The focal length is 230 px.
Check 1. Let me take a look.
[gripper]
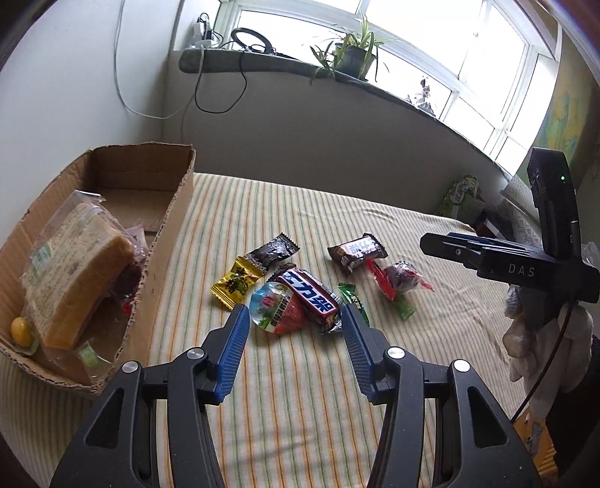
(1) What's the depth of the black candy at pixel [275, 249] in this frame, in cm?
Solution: 22.6 centimetres
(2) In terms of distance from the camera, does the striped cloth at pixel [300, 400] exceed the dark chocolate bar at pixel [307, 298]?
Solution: No
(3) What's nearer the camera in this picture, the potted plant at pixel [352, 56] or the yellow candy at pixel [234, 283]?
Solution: The yellow candy
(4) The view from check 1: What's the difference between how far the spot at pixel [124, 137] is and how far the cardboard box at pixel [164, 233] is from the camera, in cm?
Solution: 20.8 centimetres
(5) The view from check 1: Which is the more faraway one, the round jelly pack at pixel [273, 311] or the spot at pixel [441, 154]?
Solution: The spot at pixel [441, 154]
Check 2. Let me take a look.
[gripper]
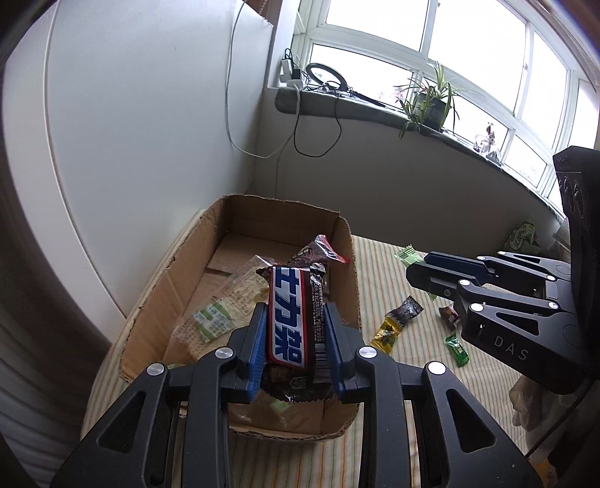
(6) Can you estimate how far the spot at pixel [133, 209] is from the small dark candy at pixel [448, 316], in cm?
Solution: 40.6 centimetres
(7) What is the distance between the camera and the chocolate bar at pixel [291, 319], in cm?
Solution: 10.5 centimetres
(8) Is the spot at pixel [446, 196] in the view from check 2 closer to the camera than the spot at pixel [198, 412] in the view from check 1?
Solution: No
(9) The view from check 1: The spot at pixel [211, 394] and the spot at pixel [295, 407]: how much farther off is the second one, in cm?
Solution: 7.3 centimetres
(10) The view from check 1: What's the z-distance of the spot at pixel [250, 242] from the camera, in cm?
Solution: 23.7 centimetres
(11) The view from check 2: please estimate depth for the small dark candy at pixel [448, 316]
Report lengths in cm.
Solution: 25.5 centimetres
